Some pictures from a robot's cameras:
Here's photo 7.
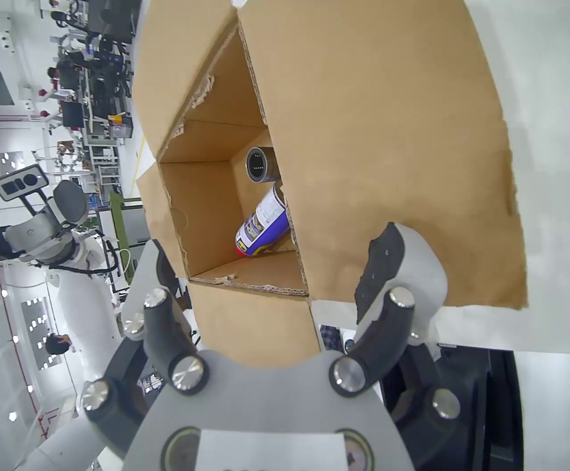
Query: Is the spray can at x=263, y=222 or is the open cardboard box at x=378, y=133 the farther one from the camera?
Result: The spray can
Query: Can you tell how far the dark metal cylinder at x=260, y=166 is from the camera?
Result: Approx. 12.7 inches
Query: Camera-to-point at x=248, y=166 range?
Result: Approx. 12.8 inches
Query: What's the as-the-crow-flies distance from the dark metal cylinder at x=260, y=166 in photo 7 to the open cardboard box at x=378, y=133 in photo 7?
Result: Approx. 8.9 inches
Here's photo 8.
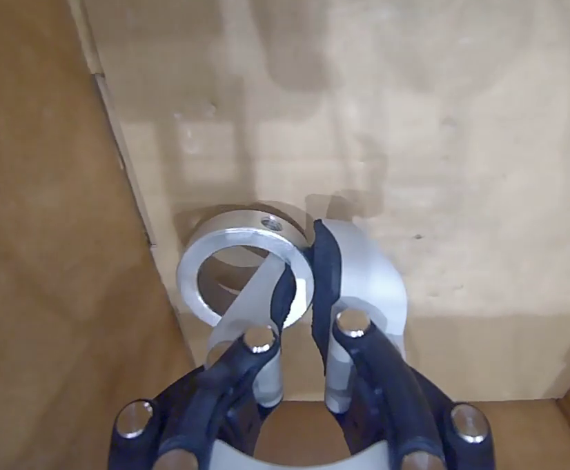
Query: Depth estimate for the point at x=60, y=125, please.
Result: Approx. 3.6 inches
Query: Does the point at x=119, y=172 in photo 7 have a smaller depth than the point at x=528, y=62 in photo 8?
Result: No
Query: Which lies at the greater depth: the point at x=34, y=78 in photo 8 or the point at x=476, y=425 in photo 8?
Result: The point at x=34, y=78 in photo 8
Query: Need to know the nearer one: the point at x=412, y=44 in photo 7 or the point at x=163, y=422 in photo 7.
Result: The point at x=163, y=422 in photo 7
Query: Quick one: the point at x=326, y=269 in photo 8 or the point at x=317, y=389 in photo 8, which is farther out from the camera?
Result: The point at x=317, y=389 in photo 8
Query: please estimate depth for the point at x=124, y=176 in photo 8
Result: Approx. 4.8 inches
